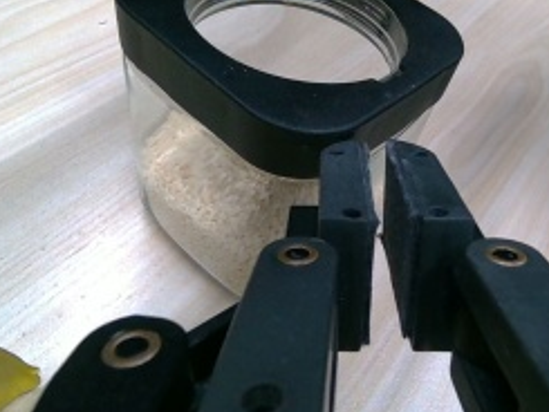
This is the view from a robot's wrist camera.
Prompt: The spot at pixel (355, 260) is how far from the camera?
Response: The camera is 7.1 centimetres from the spot at pixel (355, 260).

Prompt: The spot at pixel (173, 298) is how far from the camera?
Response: The camera is 16.1 centimetres from the spot at pixel (173, 298).

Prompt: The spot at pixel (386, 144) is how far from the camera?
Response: The camera is 10.8 centimetres from the spot at pixel (386, 144).

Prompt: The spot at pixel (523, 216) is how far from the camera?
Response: The camera is 20.2 centimetres from the spot at pixel (523, 216).

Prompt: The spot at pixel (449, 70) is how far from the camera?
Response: The camera is 11.4 centimetres from the spot at pixel (449, 70).

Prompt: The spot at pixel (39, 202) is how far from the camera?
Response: The camera is 17.8 centimetres from the spot at pixel (39, 202).

